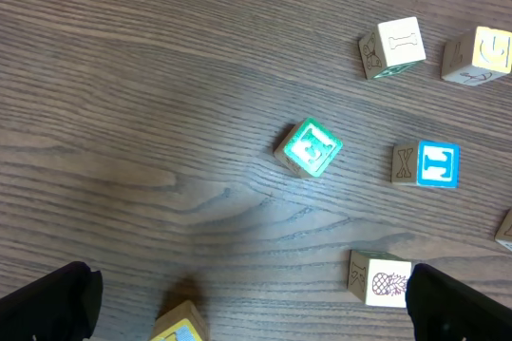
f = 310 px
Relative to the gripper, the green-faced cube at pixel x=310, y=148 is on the right.
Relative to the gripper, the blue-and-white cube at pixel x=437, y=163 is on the right.
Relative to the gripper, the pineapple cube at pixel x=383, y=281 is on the right.
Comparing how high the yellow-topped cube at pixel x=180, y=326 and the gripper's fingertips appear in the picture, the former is lower.
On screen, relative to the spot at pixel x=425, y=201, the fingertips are lower.
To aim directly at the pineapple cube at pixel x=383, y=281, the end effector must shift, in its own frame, down.
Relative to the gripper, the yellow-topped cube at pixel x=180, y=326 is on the left.
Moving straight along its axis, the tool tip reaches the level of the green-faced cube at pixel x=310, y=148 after 5 inches.
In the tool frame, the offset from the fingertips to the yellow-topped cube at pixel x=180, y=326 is 1 inch to the left, 4 inches down and 2 inches forward.
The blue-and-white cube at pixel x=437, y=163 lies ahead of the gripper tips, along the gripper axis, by 5 inches.
